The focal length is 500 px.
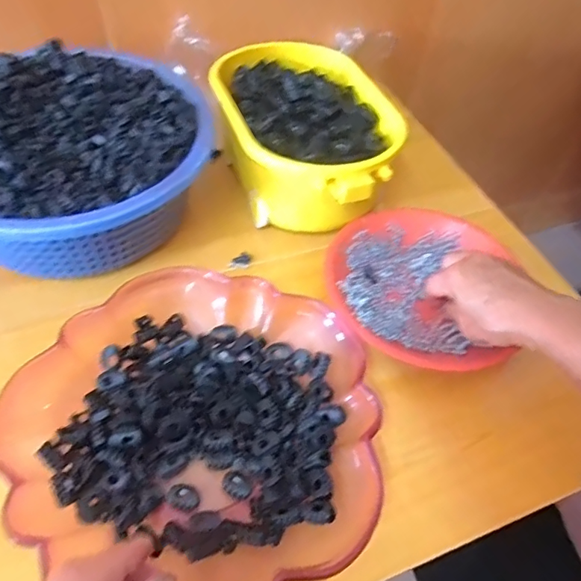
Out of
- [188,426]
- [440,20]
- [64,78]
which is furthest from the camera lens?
[440,20]

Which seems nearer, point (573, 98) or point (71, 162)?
point (71, 162)

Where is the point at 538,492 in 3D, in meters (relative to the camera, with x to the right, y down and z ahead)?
(0.188, 0.154, 0.381)

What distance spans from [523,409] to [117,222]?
0.367 m

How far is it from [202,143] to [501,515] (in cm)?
39.3

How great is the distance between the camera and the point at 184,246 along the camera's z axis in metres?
0.539

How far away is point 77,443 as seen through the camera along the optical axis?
0.350 metres

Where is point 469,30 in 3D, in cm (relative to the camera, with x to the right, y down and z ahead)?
(53.8, -78.1, 150.9)

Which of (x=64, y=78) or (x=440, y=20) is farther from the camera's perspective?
(x=440, y=20)

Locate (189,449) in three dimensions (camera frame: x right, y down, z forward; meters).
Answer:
(-0.074, 0.116, 0.364)

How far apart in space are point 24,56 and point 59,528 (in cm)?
46.3

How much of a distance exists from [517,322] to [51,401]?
34.4 cm

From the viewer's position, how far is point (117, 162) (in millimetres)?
447

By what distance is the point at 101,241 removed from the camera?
0.427 metres

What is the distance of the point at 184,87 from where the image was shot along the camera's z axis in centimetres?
52.6

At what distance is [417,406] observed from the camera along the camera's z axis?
0.418 metres

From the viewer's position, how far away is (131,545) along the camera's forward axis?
22.9 cm

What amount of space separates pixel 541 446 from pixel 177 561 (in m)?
0.284

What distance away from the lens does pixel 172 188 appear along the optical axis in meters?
0.428

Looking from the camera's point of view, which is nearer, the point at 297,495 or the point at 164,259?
the point at 297,495

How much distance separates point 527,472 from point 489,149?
1580 millimetres

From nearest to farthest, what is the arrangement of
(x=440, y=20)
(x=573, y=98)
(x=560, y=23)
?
(x=560, y=23)
(x=573, y=98)
(x=440, y=20)

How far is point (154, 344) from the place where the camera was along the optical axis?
0.411m
